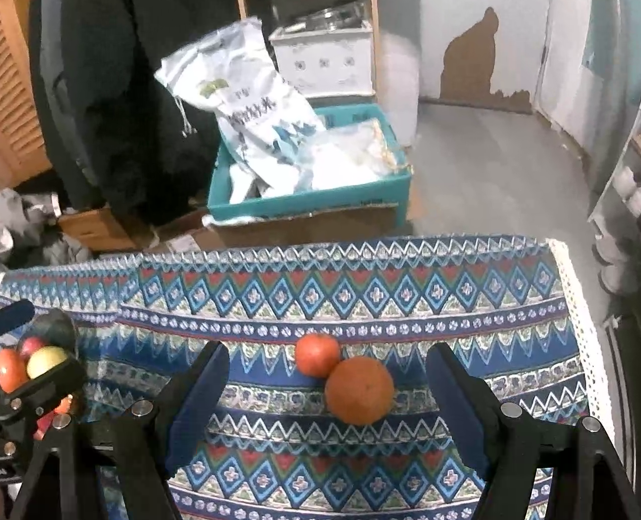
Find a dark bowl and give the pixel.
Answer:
(58, 326)

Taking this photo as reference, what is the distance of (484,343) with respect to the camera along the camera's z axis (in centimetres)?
29.4

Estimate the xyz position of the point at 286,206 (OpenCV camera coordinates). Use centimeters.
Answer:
(-5.7, -8.9, 50.2)

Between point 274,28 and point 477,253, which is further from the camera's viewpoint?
point 274,28

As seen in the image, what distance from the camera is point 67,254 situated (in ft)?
2.687

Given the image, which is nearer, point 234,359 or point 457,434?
point 457,434

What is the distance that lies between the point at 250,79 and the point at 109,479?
0.669 m

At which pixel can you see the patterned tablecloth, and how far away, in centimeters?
[340,493], 22.5 centimeters

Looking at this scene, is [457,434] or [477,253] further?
[477,253]

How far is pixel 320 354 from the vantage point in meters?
0.280

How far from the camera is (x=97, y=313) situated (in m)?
0.381

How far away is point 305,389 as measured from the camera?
11.76 inches

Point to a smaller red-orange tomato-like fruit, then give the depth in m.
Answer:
(317, 353), 0.280 m

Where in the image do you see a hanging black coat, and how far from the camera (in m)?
(125, 70), 0.409 m

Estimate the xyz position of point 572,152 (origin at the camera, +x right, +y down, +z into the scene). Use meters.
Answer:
(1.246, -0.551, 1.077)

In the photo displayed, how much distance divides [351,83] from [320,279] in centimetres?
50.7

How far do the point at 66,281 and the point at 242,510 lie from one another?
477mm

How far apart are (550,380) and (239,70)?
26.63 inches

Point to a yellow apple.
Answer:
[46, 361]

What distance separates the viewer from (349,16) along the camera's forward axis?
58.2cm

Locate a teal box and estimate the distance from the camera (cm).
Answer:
(311, 194), 48.7 cm

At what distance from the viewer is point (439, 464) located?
0.751 ft

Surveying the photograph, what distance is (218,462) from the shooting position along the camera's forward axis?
9.88 inches
